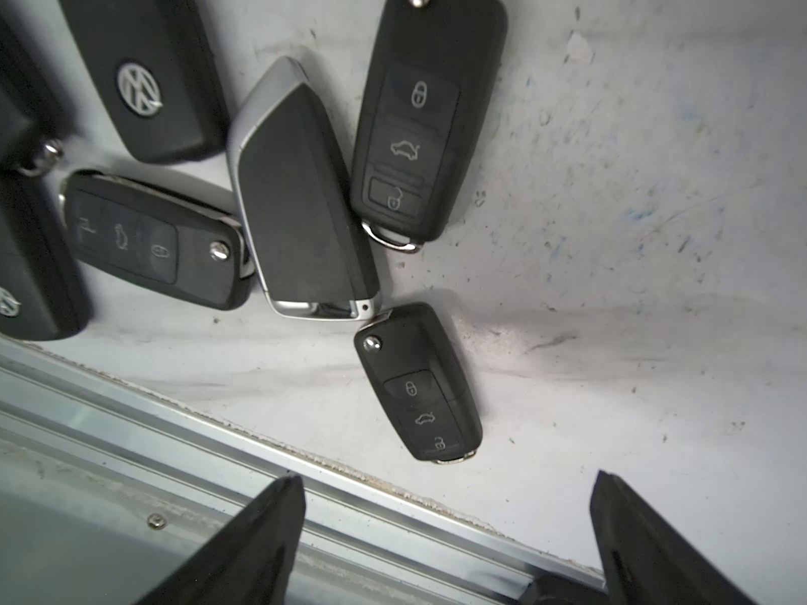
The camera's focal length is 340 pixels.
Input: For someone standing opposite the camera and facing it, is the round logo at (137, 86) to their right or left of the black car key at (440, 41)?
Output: right
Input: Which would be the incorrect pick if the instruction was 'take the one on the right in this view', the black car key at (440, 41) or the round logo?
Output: the round logo
